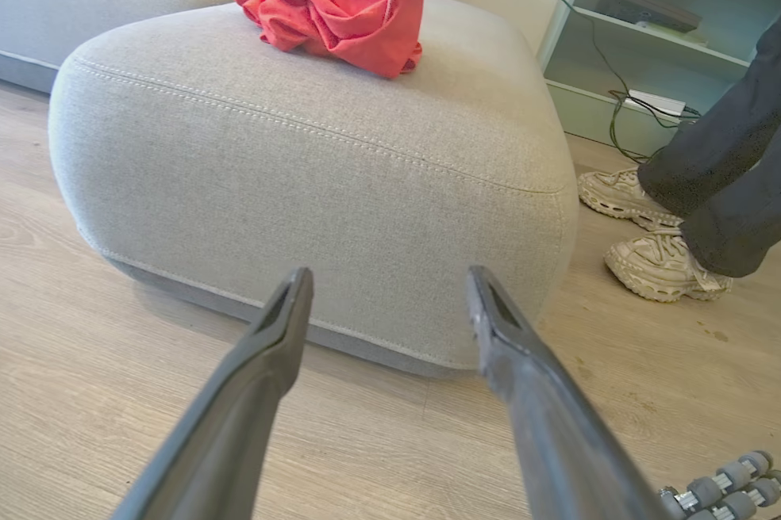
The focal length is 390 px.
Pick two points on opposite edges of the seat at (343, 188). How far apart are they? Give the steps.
Actual size ≈ 55.1 cm
Edge pixels: (64, 201), (575, 179)
Size in the image = √((575 − 64)² + (201 − 179)²) = 511 px
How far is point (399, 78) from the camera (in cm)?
39.5
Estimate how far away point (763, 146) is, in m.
0.74
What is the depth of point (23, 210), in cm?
63.6
